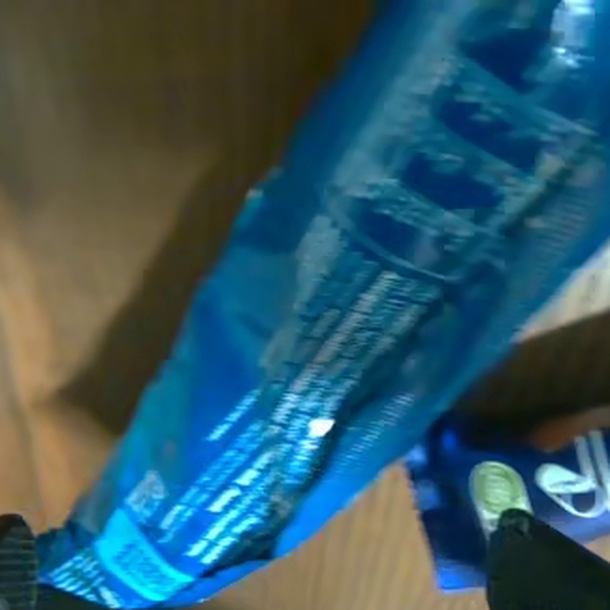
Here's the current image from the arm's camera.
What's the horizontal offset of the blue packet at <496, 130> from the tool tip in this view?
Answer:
My estimate is 2.5 centimeters right.
